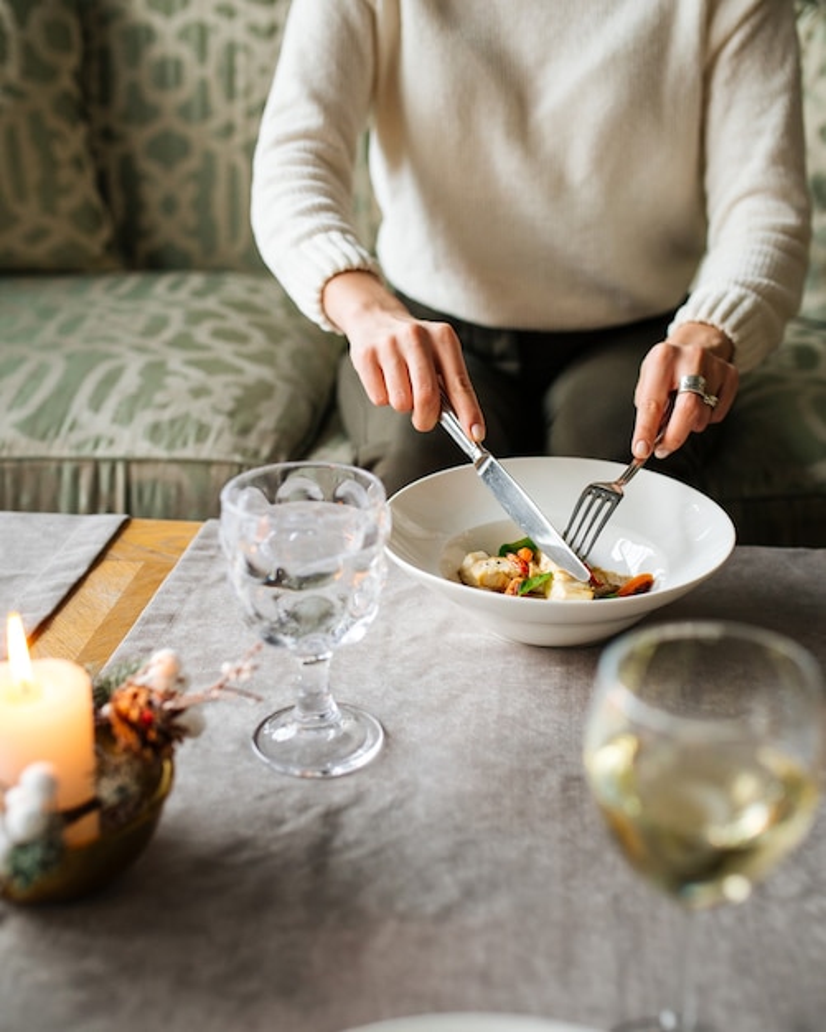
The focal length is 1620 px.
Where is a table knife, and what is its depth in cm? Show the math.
Pixel: (513, 498)
Opposite edges: (442, 394), (582, 579)
Apparent span = sqrt((582 - 442)^2 + (579 - 394)^2) = 232 px
Physical span: about 16.2 cm
Depth = focal length * physical span / apparent span = 1620 * 16.2 / 232 = 113.1 cm
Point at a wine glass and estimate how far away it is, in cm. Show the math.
Pixel: (310, 597)
Opposite edges: (300, 462), (320, 775)
Apparent span = sqrt((320 - 300)^2 + (775 - 462)^2) = 314 px
Physical span: about 18.2 cm
Depth = focal length * physical span / apparent span = 1620 * 18.2 / 314 = 93.9 cm
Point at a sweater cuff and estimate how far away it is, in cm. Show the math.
Pixel: (734, 322)
Opposite edges: (688, 299), (779, 343)
Apparent span = sqrt((779 - 688)^2 + (343 - 299)^2) = 101 px
Physical span: about 8.6 cm
Depth = focal length * physical span / apparent span = 1620 * 8.6 / 101 = 137.9 cm
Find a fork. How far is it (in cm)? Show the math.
Pixel: (604, 500)
Opposite edges: (571, 546), (675, 396)
Apparent span = sqrt((675 - 571)^2 + (546 - 396)^2) = 183 px
Physical span: about 12.9 cm
Depth = focal length * physical span / apparent span = 1620 * 12.9 / 183 = 114.2 cm
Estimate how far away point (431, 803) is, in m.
0.914
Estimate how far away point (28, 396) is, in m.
1.612
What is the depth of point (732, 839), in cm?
73.4
